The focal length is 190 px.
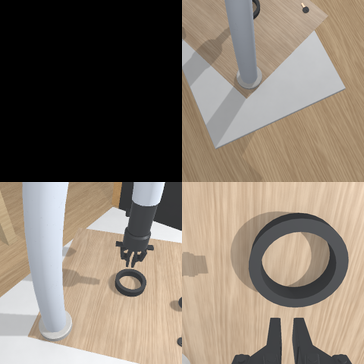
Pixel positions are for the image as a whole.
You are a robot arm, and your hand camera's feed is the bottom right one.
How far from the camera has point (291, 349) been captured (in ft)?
0.936

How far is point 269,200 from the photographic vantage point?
0.596ft

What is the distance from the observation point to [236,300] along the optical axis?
9.45 inches

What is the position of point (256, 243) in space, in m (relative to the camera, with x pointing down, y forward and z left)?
(-0.028, 0.177, 0.016)

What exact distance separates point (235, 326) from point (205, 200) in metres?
0.165

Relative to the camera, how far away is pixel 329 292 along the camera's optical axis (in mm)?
206

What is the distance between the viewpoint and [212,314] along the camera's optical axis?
25.1 centimetres

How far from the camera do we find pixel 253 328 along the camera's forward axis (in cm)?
26.4

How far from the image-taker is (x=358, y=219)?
0.192 metres

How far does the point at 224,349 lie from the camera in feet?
0.933

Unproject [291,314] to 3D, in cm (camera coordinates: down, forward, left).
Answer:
(5.5, 25.2, -2.4)

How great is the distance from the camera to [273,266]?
21.7 cm

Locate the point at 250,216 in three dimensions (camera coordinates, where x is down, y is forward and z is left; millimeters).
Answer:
(-56, 189, 23)

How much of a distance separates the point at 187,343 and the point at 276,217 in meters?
0.222
